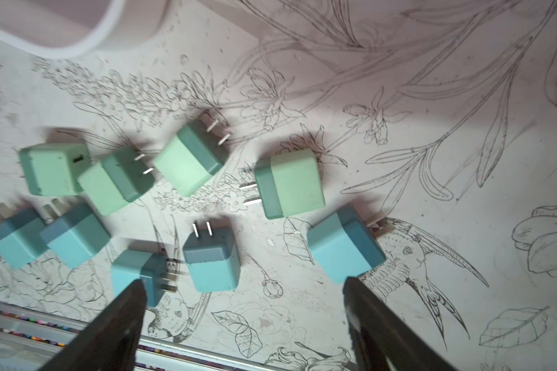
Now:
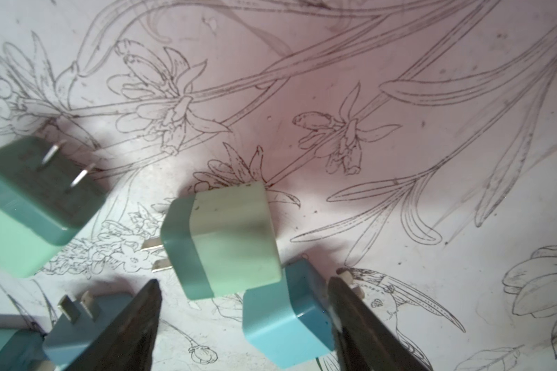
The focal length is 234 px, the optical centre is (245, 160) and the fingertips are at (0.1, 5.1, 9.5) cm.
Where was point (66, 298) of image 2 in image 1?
[196, 221]
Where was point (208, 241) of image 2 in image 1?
[281, 175]
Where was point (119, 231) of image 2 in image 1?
[230, 181]
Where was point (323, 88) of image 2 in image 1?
[361, 90]
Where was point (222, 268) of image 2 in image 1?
[289, 195]
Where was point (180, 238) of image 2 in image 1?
[266, 174]
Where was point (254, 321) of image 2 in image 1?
[317, 241]
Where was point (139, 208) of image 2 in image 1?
[245, 165]
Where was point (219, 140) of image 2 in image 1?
[297, 121]
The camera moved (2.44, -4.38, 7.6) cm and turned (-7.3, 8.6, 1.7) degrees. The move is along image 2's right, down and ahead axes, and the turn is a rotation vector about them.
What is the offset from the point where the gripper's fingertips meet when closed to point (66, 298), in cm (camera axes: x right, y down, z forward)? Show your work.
In image 1: (196, 221)
Lens distortion: small
Corrected for the turn = (196, 221) rotated by (7.3, -8.6, -1.7) degrees = (161, 194)
Shift in y = 194 - 298 = -104 px
Pixels from centre = 194 - 160 = 34 px
Depth = (focal length * move down - pixels from centre * move ahead) / shift = (234 * (-4.38) - 34 * 7.6) / (-104) = (-1024.92 - 258.4) / (-104) = -1283.32 / (-104) = 12.3 cm
Right of the camera ~ -9.5 cm
Down from the camera ~ 6.8 cm
From the fingertips = (right, down, depth) - fingertips = (-9.5, 6.8, 12.3) - (0.1, 5.1, 9.5) = (-9.6, 1.7, 2.8) cm
Between the fingers? no
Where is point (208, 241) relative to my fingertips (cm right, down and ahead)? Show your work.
In image 1: (281, 175)
Lens distortion: small
Corrected for the turn = (281, 175) rotated by (7.3, -8.6, -1.7) degrees = (246, 145)
Shift in y = 145 - 241 = -96 px
Pixels from centre = 145 - 160 = -15 px
Depth = (focal length * move down - pixels from centre * move ahead) / shift = (234 * (-4.38) - (-15) * 7.6) / (-96) = (-1024.92 - (-114)) / (-96) = -910.92 / (-96) = 9.5 cm
Right of the camera ~ -1.5 cm
Down from the camera ~ 3.1 cm
From the fingertips = (right, down, depth) - fingertips = (-1.5, 3.1, 9.5) - (0.1, 5.1, 9.5) = (-1.6, -2.0, 0.0) cm
Between the fingers? no
